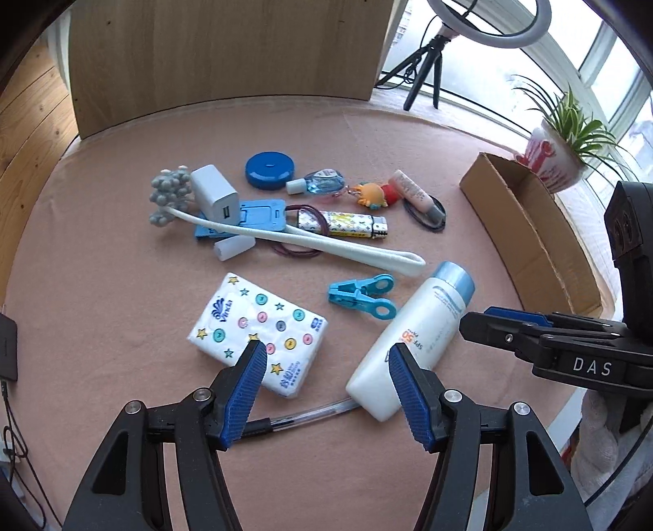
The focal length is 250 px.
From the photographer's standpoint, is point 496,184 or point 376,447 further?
point 496,184

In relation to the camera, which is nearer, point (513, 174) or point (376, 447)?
point (376, 447)

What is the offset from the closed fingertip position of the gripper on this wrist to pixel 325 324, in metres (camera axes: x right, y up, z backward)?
(-0.002, 0.007, -0.024)

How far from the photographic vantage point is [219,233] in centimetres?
18.2

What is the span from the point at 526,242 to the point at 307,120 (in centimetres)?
31.8

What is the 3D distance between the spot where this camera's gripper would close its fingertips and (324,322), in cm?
2.5

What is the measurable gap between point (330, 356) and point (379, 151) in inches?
10.23

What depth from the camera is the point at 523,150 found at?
530mm

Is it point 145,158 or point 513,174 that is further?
point 513,174

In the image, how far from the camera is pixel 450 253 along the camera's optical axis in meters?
0.24

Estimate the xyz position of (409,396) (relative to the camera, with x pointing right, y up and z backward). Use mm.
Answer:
(30, -43, -81)

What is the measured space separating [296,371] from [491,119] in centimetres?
91.1

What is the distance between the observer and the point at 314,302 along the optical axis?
7.31 inches

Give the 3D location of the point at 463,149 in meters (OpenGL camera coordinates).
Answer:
(0.249, 0.237, -0.368)

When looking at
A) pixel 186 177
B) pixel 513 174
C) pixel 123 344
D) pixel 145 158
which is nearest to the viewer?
pixel 123 344

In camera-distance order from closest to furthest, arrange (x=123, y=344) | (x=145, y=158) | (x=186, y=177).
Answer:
(x=123, y=344)
(x=186, y=177)
(x=145, y=158)

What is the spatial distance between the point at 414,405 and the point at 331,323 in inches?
4.31

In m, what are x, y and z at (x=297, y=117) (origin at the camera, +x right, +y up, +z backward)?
(-0.043, 0.225, -0.298)

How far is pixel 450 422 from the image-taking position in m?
0.06

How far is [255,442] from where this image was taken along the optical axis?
0.438 feet

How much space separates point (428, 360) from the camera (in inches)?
6.23

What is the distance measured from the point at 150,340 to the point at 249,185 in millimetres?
166

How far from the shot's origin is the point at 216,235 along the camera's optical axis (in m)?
0.18

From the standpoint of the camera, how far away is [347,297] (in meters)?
0.18

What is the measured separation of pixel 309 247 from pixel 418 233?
0.386 ft

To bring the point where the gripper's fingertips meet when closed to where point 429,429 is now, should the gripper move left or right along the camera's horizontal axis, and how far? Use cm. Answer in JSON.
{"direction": "right", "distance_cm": 3.1}

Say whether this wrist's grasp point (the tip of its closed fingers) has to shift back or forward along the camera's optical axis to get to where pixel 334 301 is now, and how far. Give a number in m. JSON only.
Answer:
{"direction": "forward", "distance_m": 0.054}
